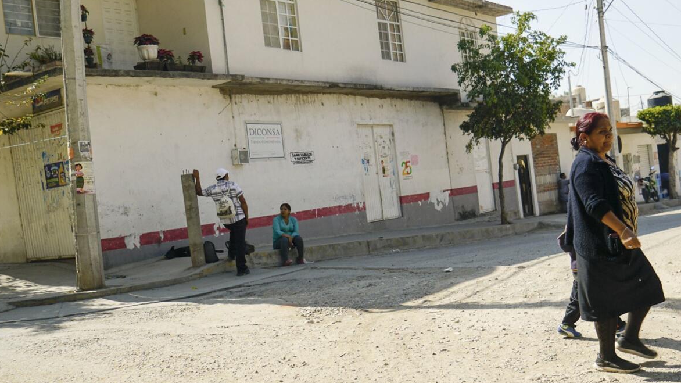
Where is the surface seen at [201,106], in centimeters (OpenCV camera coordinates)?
(-293, -180, 1413)

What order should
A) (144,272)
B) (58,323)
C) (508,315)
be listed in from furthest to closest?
(144,272) → (58,323) → (508,315)

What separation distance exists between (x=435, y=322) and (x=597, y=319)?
2.26 m

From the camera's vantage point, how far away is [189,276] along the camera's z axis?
1065cm

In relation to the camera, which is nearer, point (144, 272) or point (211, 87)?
point (144, 272)

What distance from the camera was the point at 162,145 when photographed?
13385 millimetres

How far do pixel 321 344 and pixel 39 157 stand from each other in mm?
9623

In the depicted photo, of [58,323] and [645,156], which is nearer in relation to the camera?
[58,323]

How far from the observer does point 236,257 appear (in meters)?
10.8

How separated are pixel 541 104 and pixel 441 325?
43.3 feet

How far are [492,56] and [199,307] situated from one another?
1289 centimetres

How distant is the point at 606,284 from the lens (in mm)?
4233

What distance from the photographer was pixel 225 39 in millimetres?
14470

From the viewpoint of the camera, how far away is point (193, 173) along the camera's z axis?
11.0m

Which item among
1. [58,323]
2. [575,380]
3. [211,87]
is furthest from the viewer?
[211,87]

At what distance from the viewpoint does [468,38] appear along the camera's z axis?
22806 mm

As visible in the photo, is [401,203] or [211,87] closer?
[211,87]

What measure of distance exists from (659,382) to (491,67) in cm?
1469

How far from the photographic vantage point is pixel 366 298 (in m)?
7.99

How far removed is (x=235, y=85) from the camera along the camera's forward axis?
47.3ft

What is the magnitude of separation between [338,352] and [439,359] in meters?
0.91

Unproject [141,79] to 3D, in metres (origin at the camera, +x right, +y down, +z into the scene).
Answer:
(-3.80, -2.13, 12.80)

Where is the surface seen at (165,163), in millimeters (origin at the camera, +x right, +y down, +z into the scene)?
(-3490, -557, 13408)
